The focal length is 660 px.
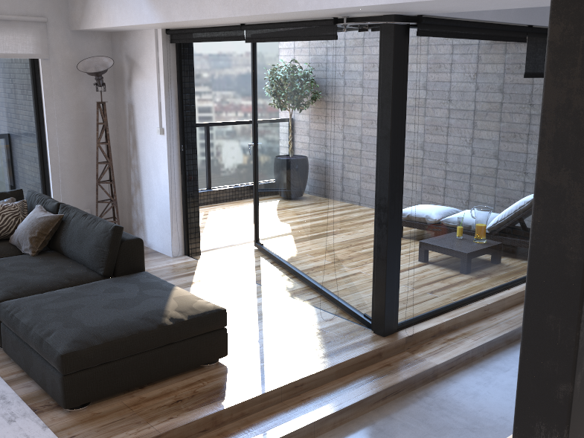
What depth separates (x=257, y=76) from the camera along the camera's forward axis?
620cm

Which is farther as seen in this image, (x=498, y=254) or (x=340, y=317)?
(x=498, y=254)

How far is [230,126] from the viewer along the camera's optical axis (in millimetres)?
8924

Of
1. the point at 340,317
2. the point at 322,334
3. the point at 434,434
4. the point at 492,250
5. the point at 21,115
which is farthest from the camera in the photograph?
the point at 21,115

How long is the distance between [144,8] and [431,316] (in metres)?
3.17

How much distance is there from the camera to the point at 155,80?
236 inches

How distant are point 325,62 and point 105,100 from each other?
2.71m

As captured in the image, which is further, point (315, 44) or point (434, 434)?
point (315, 44)

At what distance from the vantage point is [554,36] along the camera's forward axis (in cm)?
97

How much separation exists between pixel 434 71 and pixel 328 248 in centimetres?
158

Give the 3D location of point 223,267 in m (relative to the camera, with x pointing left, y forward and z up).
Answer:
(0.62, 6.04, -0.44)

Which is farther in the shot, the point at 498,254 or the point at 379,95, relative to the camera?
the point at 498,254

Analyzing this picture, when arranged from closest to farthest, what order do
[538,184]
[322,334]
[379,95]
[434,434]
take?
[538,184], [434,434], [379,95], [322,334]

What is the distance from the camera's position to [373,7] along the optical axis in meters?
3.46

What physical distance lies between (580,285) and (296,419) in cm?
276

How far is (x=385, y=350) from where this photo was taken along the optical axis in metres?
4.24

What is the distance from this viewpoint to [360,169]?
4502 mm

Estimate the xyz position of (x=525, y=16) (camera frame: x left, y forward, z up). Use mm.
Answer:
(-1627, 4543, 1409)

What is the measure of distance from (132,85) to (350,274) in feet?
9.78

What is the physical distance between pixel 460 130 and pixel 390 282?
47.2 inches

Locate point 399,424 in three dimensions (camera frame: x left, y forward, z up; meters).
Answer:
(-0.61, 3.66, -1.15)

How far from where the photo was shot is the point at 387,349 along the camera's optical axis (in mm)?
4251

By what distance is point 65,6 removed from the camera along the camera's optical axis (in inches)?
245
